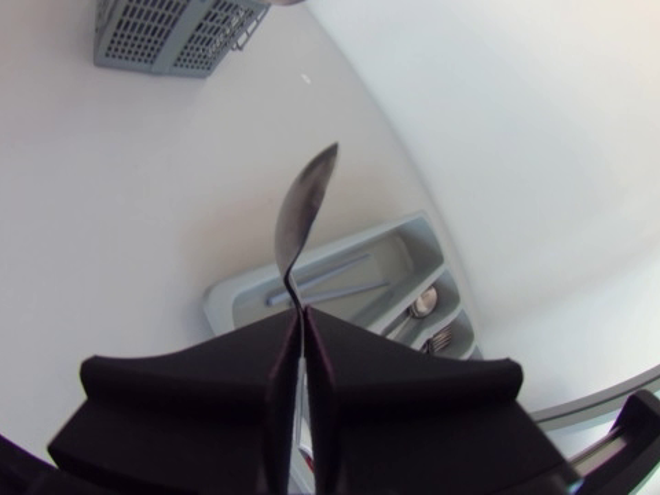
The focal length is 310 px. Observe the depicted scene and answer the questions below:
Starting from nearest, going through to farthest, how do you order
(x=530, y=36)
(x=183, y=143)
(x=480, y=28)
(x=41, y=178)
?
(x=41, y=178) < (x=183, y=143) < (x=530, y=36) < (x=480, y=28)

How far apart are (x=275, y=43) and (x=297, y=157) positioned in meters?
0.28

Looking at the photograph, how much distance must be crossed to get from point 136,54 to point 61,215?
0.561 feet

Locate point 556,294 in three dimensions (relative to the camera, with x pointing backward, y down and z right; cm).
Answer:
(-58.7, 11.7, 53.2)

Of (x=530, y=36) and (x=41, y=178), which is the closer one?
(x=41, y=178)

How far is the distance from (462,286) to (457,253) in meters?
0.09

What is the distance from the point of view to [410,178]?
2.100 feet

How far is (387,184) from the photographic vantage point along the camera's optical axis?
0.54 metres

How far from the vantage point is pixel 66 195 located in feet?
0.52

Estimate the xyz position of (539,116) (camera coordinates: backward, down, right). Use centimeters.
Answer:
(-51.5, -27.0, 45.6)

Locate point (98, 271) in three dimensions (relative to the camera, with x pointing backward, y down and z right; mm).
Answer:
(-164, 18, -151)

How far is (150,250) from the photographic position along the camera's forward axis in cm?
19.9

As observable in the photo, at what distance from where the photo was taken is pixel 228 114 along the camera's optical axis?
311mm

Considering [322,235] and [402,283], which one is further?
[402,283]

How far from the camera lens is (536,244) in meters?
0.59

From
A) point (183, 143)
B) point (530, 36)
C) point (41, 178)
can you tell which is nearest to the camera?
point (41, 178)

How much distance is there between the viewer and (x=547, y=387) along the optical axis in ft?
2.07

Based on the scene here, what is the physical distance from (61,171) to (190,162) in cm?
11.8

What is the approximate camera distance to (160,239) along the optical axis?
0.681 feet

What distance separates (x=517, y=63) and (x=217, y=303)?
0.72 metres

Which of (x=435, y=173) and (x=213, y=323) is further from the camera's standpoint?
(x=435, y=173)

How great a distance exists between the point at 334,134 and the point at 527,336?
2.152ft

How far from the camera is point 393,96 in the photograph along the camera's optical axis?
2.237 feet
